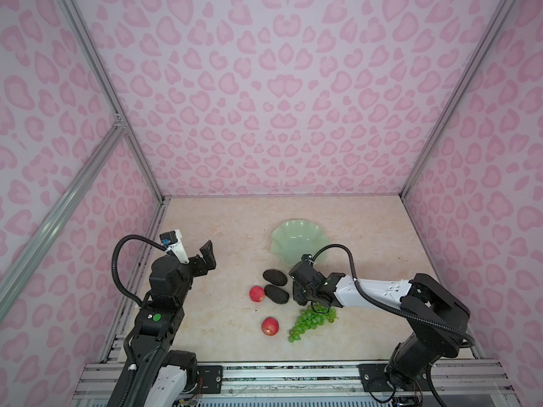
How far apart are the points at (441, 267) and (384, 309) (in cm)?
74.4
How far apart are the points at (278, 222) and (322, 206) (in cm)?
22.9
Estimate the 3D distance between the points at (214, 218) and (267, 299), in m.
0.453
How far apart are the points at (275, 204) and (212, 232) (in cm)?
31.8
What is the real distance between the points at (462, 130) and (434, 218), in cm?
35.4
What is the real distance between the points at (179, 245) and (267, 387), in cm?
48.6
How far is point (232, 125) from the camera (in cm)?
99.3
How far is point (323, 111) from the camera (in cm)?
95.2
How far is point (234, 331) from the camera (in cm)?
84.4
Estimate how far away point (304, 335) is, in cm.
82.6
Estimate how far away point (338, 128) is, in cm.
100.6
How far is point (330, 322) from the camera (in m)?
0.844
